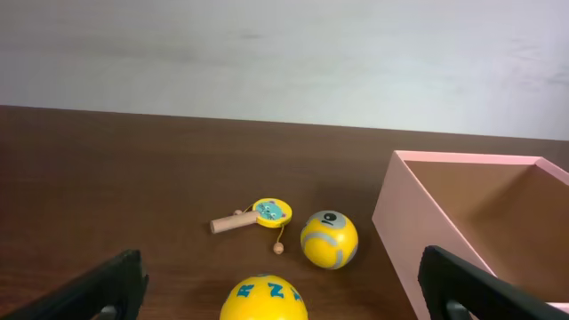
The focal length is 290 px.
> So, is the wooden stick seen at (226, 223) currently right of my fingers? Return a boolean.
False
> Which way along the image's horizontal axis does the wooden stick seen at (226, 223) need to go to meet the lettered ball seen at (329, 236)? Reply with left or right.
right
